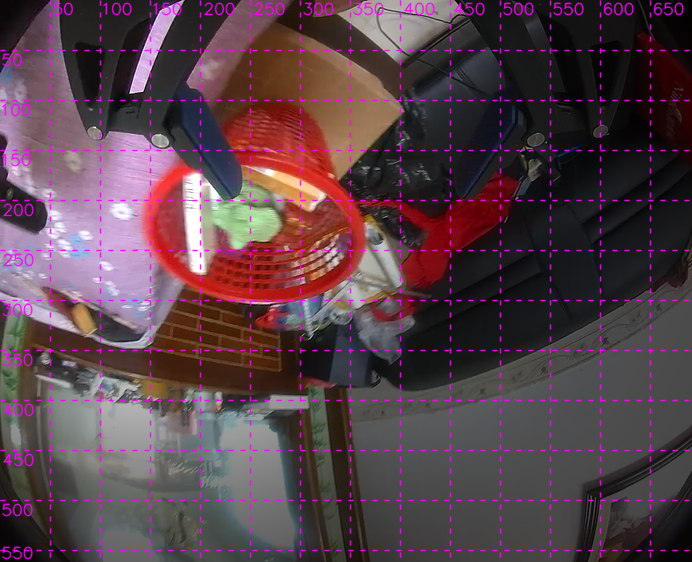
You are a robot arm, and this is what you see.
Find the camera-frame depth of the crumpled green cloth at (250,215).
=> 0.228 metres
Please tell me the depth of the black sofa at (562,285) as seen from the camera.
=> 0.650 metres
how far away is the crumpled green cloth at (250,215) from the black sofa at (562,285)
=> 0.893 metres
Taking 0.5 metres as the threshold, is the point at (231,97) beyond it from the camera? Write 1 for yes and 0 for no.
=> 0
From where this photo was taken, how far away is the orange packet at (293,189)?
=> 0.220 metres
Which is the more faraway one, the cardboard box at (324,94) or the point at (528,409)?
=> the point at (528,409)
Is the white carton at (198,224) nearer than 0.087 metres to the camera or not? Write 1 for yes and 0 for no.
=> 0
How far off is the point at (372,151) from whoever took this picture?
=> 0.539 metres
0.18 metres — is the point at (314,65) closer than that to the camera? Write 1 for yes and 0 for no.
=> 0
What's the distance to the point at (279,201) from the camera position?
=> 0.255 metres
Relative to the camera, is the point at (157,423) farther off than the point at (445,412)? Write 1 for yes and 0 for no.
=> 0
